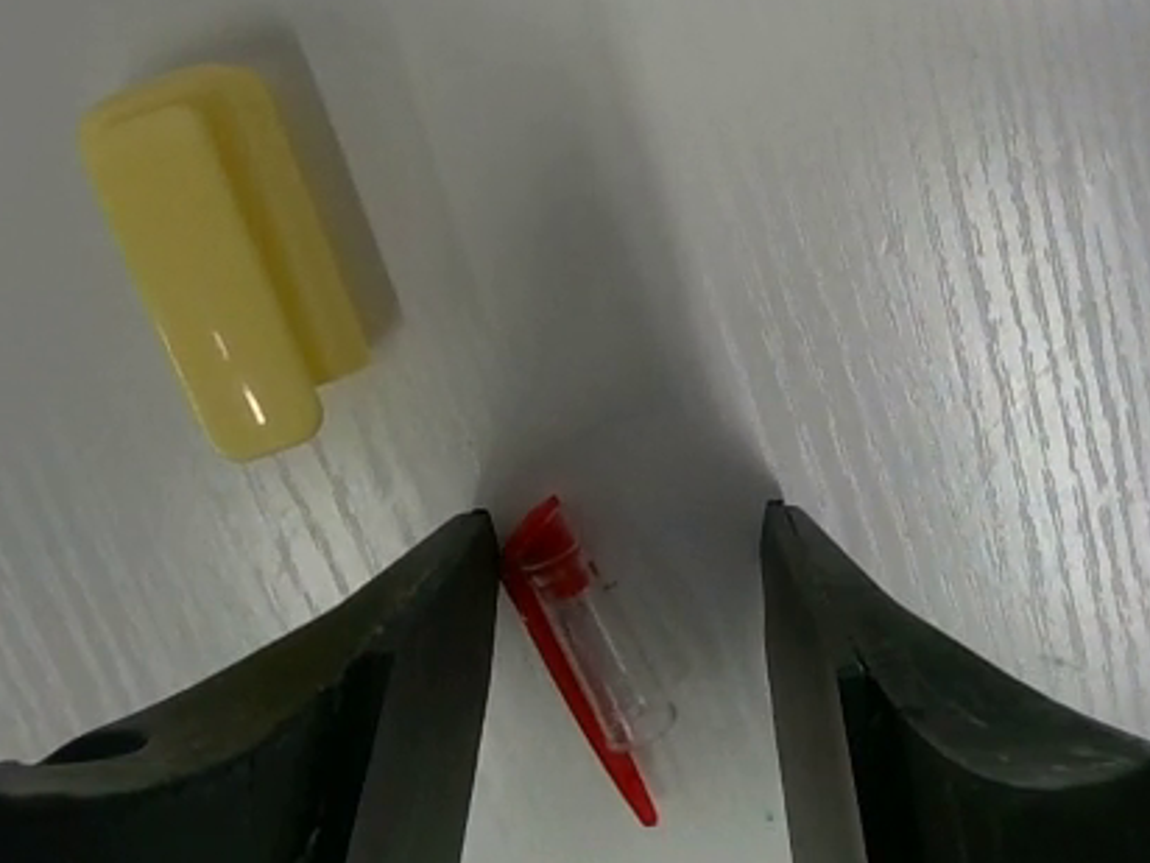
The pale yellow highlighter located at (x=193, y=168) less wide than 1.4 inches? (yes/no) Yes.
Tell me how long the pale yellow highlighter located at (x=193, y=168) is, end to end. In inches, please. About 1.7 inches.
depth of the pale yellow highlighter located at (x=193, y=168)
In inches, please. About 4.8 inches.
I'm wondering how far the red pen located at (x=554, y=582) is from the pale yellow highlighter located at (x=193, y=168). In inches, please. About 2.7 inches.
